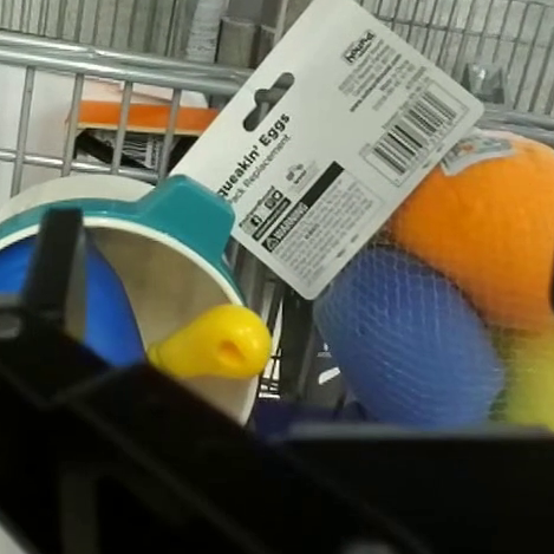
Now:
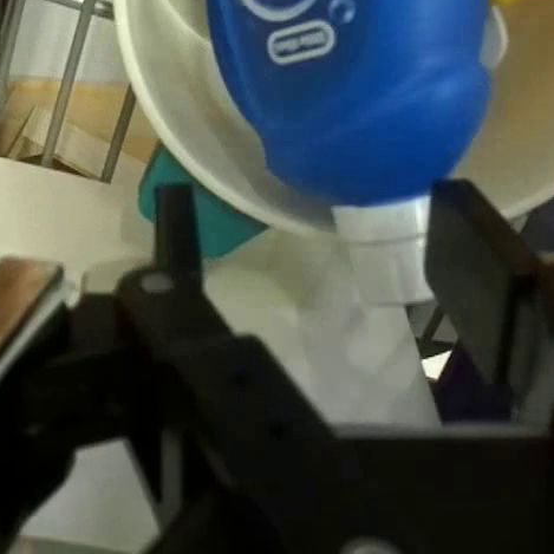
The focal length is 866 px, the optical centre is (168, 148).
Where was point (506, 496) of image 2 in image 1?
on the gripper
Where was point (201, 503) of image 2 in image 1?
on the gripper
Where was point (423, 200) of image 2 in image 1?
hidden
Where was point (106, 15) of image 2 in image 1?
out of view
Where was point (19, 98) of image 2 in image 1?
out of view
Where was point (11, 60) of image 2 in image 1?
out of view
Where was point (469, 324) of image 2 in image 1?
on the gripper
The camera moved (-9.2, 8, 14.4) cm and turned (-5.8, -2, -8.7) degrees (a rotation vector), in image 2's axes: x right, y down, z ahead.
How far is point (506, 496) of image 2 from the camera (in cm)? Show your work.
Match in image 1: it moves with the camera, so can't triangulate
Depth by eye: about 8.7 cm
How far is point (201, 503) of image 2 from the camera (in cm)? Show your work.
Match in image 1: it moves with the camera, so can't triangulate
Depth by eye: about 8.7 cm
